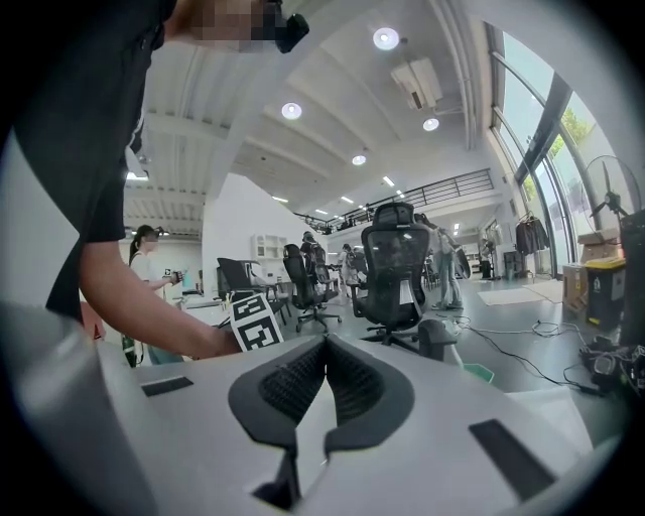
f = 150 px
Pixel 232,128 is at a depth of 1.3 meters.
Pixel 351,147 is at a depth of 5.5 meters.
Pixel 272,215 is at a depth of 4.2 meters.
Pixel 335,175 is at a depth of 7.3 meters.
